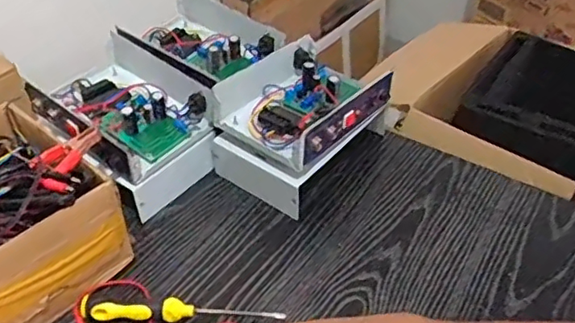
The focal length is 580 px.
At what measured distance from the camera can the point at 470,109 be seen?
91.6cm

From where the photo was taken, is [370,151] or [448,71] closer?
[370,151]

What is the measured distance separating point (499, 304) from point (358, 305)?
0.160 meters

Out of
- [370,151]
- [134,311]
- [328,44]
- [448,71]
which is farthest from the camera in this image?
[328,44]

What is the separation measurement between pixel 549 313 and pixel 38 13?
3.598ft

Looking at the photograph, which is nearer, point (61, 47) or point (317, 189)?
point (317, 189)

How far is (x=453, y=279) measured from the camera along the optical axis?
67.4 cm

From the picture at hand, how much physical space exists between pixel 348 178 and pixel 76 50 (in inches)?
30.45

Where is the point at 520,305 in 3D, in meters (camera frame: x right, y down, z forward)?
(0.263, 0.163, 0.651)

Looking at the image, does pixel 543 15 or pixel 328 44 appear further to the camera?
pixel 328 44

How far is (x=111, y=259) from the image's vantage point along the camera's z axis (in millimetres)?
633

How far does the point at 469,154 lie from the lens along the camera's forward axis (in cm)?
84.0

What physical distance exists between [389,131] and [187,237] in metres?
0.338

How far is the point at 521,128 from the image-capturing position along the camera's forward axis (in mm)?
889

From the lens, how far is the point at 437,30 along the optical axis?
45.35 inches

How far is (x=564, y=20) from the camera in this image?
173.3 cm

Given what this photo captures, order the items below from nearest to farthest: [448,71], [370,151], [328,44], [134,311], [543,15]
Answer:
[134,311] → [370,151] → [448,71] → [543,15] → [328,44]

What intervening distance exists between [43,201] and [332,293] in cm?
32.2

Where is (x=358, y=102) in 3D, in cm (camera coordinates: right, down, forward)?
(9.0, -7.5, 72.8)

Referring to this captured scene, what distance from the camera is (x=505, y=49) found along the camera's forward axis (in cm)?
108.3

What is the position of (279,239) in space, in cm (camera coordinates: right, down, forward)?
(-1.0, 9.6, 71.1)

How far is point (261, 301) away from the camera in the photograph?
2.126 feet

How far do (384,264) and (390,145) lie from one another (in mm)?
221
